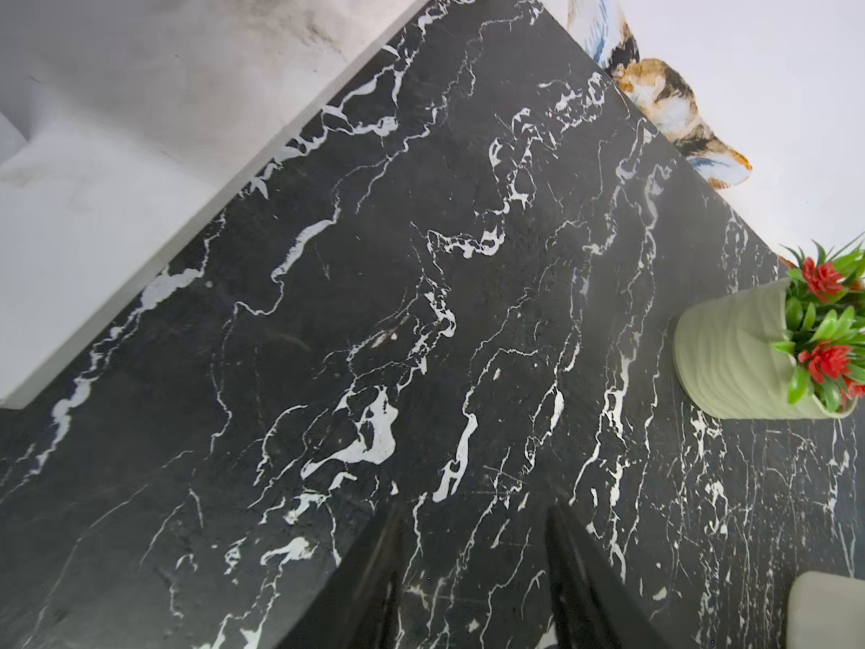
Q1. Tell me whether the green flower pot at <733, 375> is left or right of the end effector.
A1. right

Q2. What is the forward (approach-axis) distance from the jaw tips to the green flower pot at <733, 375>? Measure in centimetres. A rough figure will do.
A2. 17

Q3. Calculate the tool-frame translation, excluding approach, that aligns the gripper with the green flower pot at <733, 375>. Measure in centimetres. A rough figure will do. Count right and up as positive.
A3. 20, -7

